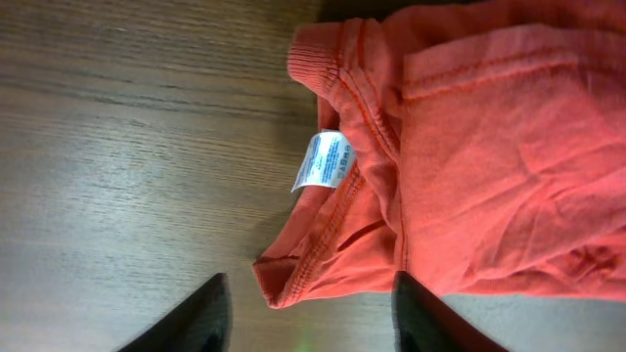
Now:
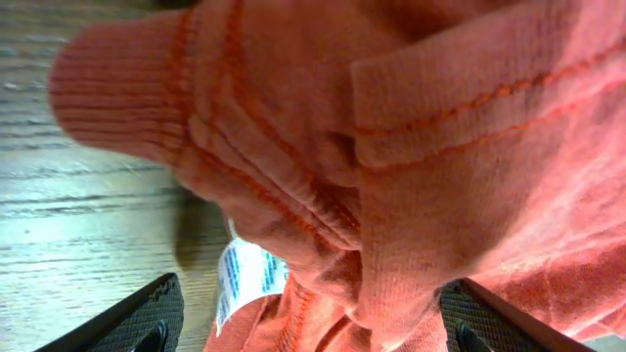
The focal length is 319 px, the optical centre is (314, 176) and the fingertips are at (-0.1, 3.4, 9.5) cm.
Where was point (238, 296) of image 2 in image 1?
[309, 175]
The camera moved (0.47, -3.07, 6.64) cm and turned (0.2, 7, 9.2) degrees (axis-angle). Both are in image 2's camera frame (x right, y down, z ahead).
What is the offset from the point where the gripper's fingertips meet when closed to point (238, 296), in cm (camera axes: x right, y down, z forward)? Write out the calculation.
Match in image 1: (309, 175)
Lens distortion: small
Corrected for the turn = (309, 175) rotated by (-0.2, -7, -9.2) degrees = (270, 180)
Shift in y = 180 - 296 = -116 px
Pixels from centre = 180 - 176 = 4 px
Depth = (focal length × move down - pixels from centre × move ahead) / shift = (319 × (-3.07) - 4 × 6.64) / (-116) = (-979.33 - 26.56) / (-116) = -1005.89 / (-116) = 8.7 cm
Right of the camera = (x - centre x) × depth / focal length = (238 - 314) × 8.7 / 319 = -2.1 cm
Down from the camera = (y - centre y) × depth / focal length = (296 - 176) × 8.7 / 319 = 3.3 cm
From the fingertips = (right, down, depth) - fingertips = (-2.1, 3.3, 8.7) - (-0.1, 3.4, 9.5) = (-2.0, -0.1, -0.8) cm
If I closed now, would that point be between the fingertips? yes
